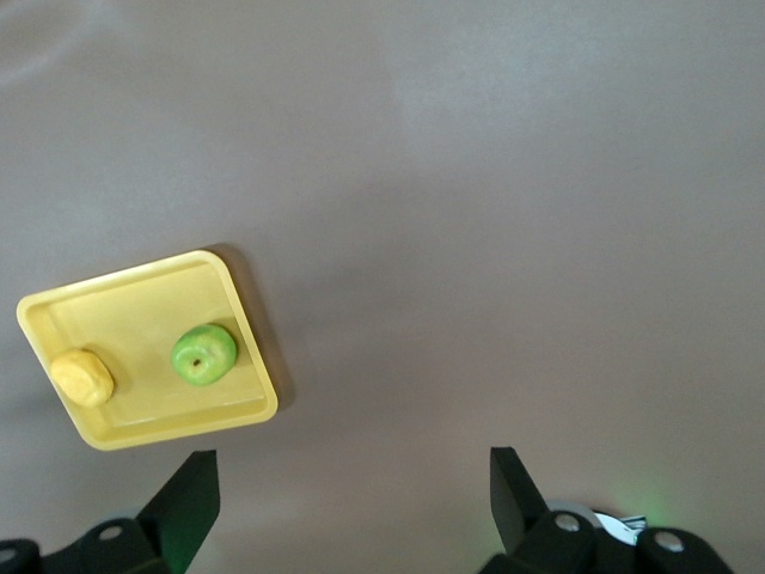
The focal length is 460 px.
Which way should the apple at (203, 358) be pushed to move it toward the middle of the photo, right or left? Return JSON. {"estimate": "right"}
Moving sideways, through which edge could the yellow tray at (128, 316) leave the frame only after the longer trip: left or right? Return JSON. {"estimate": "right"}
